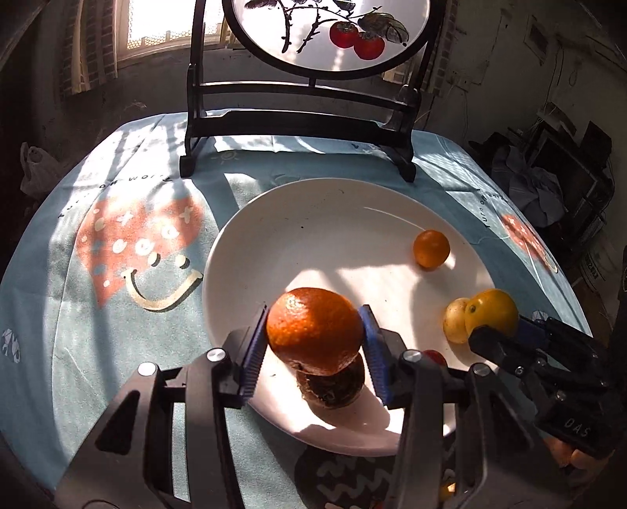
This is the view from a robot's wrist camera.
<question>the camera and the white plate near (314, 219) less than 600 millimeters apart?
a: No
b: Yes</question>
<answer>b</answer>
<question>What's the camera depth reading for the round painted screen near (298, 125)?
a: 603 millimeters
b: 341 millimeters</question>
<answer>b</answer>
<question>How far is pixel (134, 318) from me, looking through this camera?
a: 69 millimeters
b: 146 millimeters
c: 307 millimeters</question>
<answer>b</answer>
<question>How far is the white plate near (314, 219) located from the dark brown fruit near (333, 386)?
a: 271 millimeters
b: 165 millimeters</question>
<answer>b</answer>
